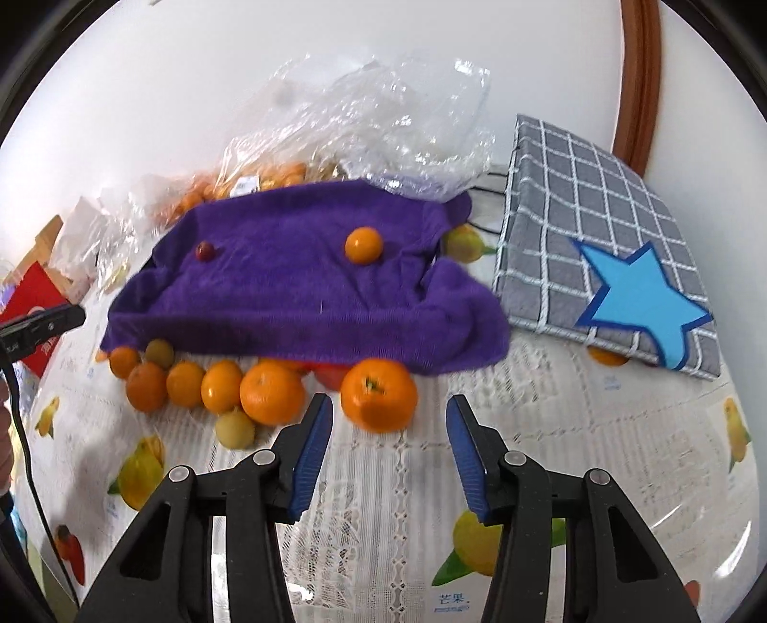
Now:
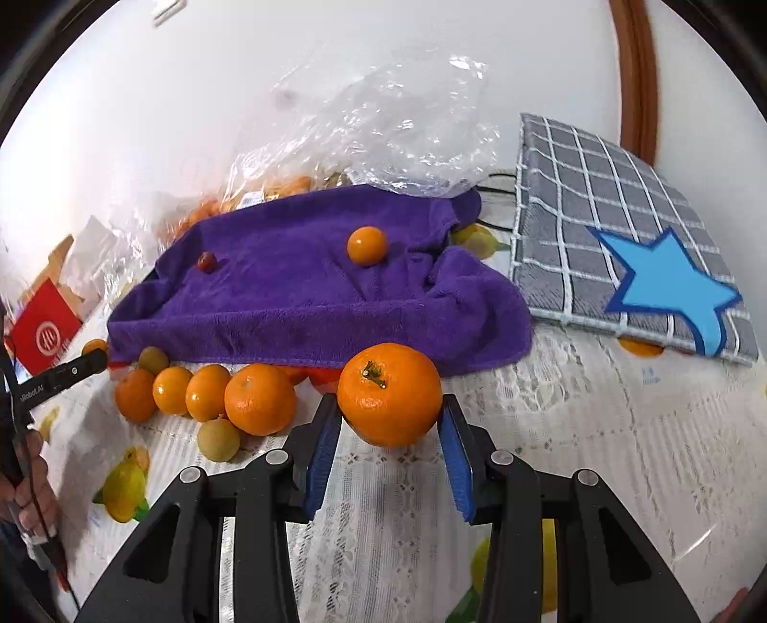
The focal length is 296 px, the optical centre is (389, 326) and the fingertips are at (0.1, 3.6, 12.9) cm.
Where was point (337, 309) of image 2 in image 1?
[340, 314]
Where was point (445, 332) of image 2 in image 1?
[434, 337]
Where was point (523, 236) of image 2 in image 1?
[509, 245]
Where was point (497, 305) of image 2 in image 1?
[481, 315]
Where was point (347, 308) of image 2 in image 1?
[349, 314]
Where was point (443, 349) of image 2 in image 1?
[432, 352]
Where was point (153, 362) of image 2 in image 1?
[161, 355]
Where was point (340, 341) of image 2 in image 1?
[341, 340]
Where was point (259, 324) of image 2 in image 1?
[267, 324]
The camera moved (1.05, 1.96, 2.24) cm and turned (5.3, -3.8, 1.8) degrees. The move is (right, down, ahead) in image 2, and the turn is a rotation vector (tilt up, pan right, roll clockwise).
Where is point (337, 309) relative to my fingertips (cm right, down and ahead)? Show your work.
In image 1: (340, 314)
Lens distortion: small
With the camera's turn undone = (340, 314) rotated by (-5.3, 3.8, -1.8) degrees = (360, 343)
Parallax in y = 343 - 309 = 34 px
Pixels from centre = 343 - 326 = 17 px
Depth = (focal length · move down - pixels from centre · move ahead) / parallax = (296 · 1.96 - 17 · 2.24) / 34 = (580.16 - 38.08) / 34 = 542.08 / 34 = 15.9 cm
Right of the camera = (x - centre x) · depth / focal length = (337 - 389) · 15.9 / 296 = -2.8 cm
Down from the camera = (y - centre y) · depth / focal length = (309 - 326) · 15.9 / 296 = -0.9 cm
Offset = (right, down, depth) - fingertips = (-2.8, -0.9, 15.9) - (0.1, 3.6, 12.9) = (-2.9, -4.5, 3.0) cm
Between the fingers? no
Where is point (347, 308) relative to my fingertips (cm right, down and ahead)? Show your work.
In image 1: (349, 314)
Lens distortion: small
With the camera's turn undone = (349, 314) rotated by (-5.3, 3.8, -1.8) degrees = (369, 342)
Parallax in y = 342 - 308 = 34 px
Pixels from centre = 342 - 326 = 16 px
Depth = (focal length · move down - pixels from centre · move ahead) / parallax = (296 · 1.96 - 16 · 2.24) / 34 = (580.16 - 35.84) / 34 = 544.32 / 34 = 16.0 cm
Right of the camera = (x - centre x) · depth / focal length = (347 - 389) · 16.0 / 296 = -2.3 cm
Down from the camera = (y - centre y) · depth / focal length = (308 - 326) · 16.0 / 296 = -1.0 cm
Offset = (right, down, depth) - fingertips = (-2.3, -1.0, 16.0) - (0.1, 3.6, 12.9) = (-2.4, -4.6, 3.1) cm
Between the fingers? no
